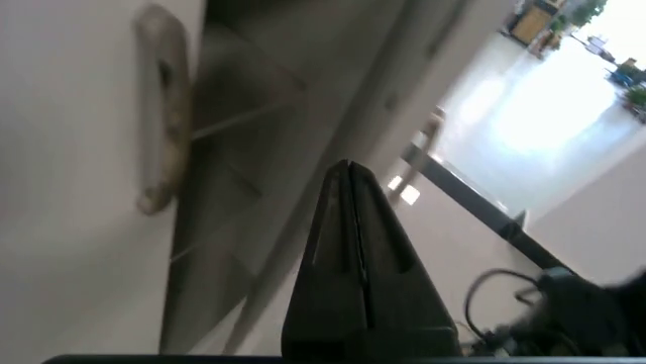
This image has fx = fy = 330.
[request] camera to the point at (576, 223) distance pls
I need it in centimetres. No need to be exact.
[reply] Looks like 127 centimetres.
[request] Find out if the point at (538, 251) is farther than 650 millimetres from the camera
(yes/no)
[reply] Yes.
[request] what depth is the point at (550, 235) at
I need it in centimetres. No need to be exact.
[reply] Maybe 134 centimetres.
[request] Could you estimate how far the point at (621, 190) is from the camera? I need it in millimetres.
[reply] Around 1151 millimetres.
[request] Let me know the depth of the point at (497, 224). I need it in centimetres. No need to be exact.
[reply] Close to 155 centimetres.
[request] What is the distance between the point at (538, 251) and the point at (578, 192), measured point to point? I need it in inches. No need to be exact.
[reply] Approximately 12 inches.
